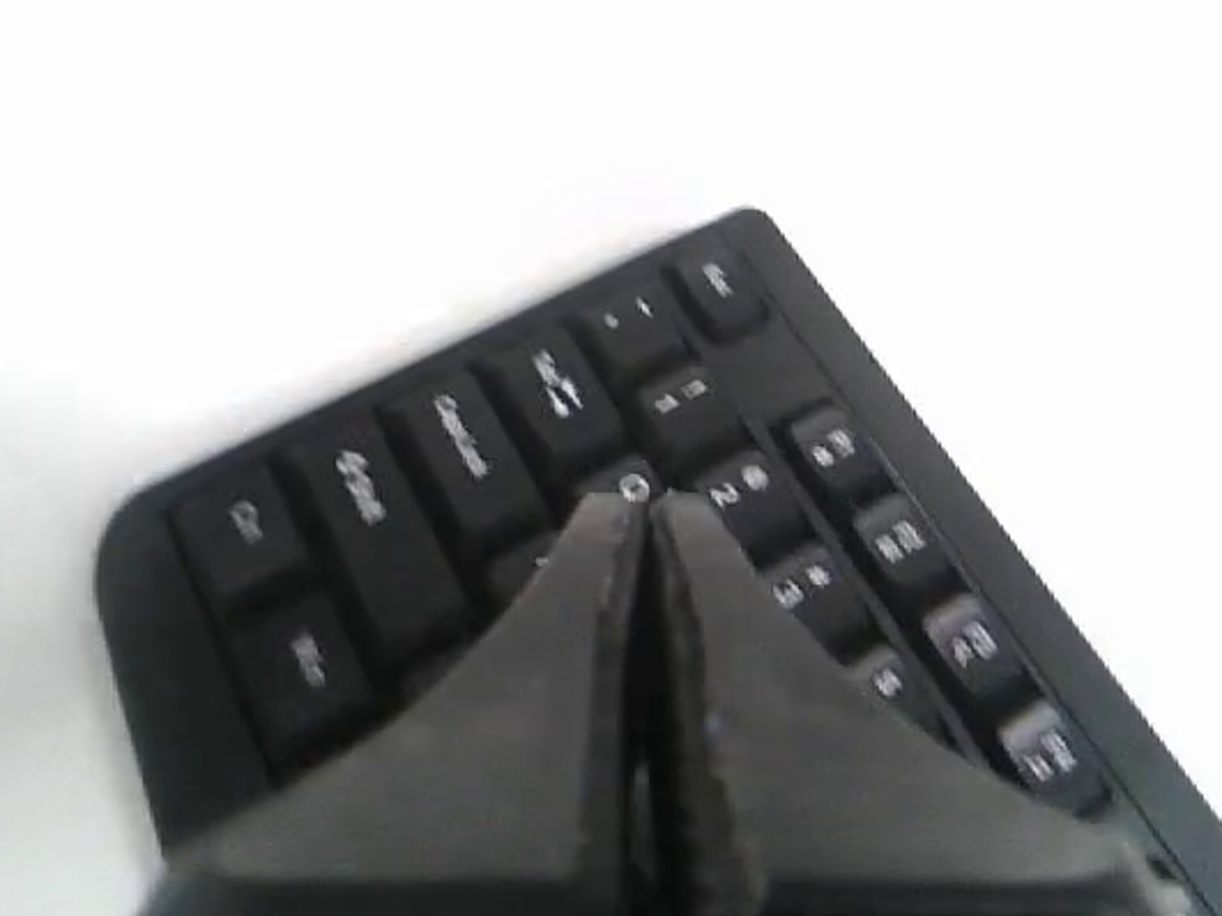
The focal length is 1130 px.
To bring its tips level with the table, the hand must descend 8 cm.
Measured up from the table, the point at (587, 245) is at 0 cm.
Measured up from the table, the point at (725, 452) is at 2 cm.
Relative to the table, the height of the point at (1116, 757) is 2 cm.
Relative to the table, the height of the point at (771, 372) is 2 cm.
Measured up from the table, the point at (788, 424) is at 2 cm.
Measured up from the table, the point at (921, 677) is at 2 cm.
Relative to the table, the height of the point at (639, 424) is 2 cm.
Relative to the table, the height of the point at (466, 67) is 0 cm.
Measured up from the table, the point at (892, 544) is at 2 cm.
